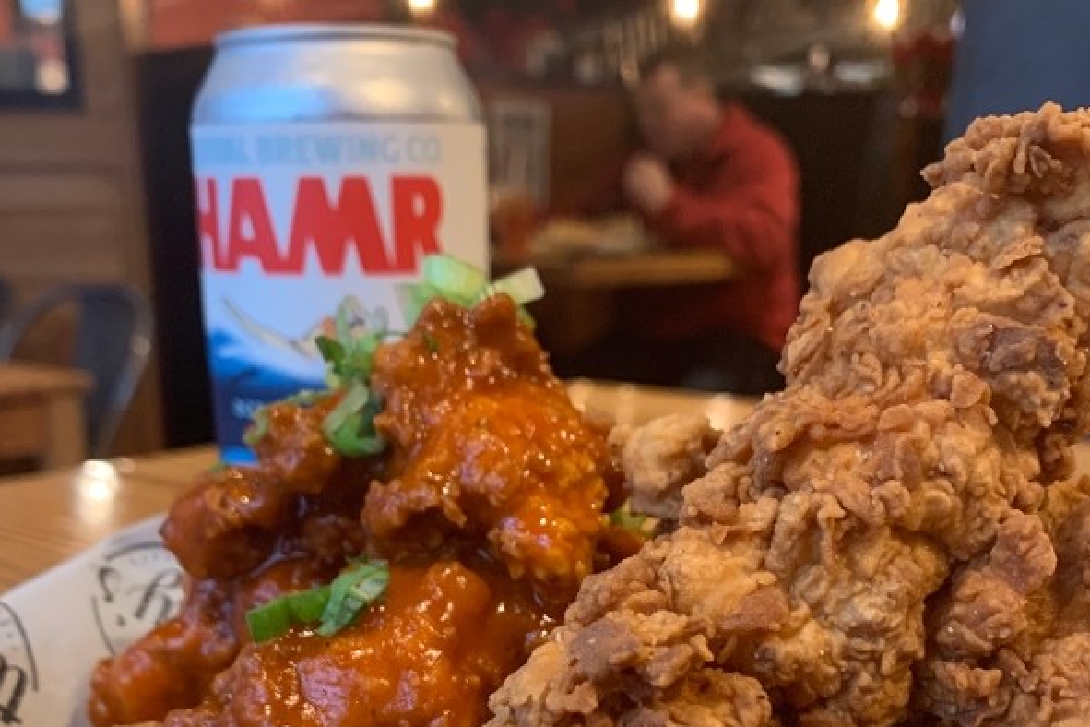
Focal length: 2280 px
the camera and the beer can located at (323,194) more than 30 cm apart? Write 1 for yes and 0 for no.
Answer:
1
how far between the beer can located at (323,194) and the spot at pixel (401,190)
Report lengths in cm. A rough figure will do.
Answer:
Straight line: 2 cm.
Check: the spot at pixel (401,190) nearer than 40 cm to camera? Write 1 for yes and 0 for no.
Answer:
0
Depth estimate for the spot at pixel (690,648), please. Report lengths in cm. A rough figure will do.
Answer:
I'd say 34 cm.
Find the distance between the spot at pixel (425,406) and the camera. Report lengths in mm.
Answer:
Depth: 408 mm.
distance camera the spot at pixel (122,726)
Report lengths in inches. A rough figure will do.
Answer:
Somewhere near 17 in.
